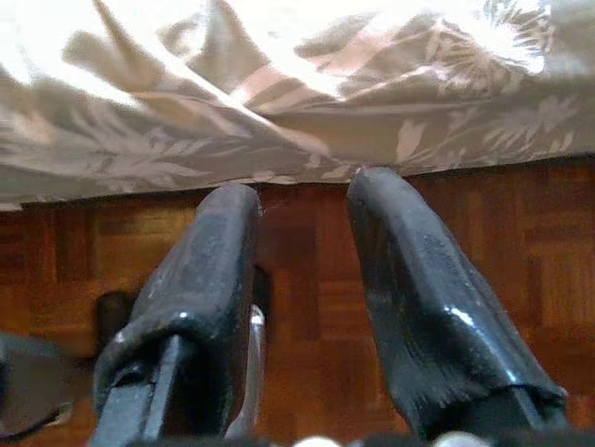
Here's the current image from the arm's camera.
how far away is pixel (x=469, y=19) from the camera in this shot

Around 9.7 inches.

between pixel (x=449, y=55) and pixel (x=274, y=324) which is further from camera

Pixel (x=274, y=324).

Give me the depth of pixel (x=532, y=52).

Around 10.3 inches.

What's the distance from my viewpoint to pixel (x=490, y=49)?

Around 10.2 inches.

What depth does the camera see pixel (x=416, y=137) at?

Around 14.1 inches.

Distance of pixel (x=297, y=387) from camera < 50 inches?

Yes.

